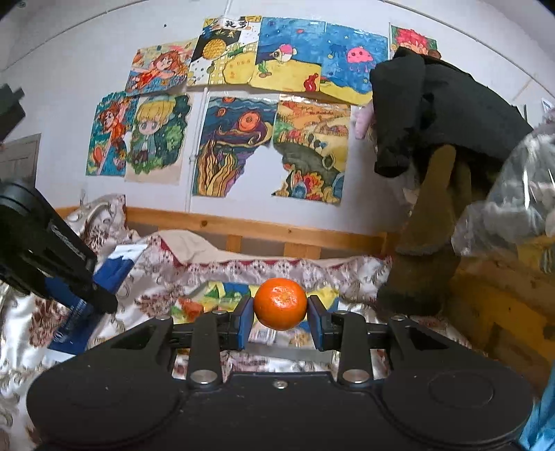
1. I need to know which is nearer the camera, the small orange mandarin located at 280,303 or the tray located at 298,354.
The small orange mandarin is the nearer one.
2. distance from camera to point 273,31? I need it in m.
About 0.773 metres from the camera.
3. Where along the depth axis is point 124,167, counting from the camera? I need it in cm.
Roughly 88.3 centimetres from the viewpoint.
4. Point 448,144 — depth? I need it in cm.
Looks like 39.9 centimetres.
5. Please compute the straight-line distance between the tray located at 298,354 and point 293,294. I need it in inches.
Estimated: 12.8 inches.
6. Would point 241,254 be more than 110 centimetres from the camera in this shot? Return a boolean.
false
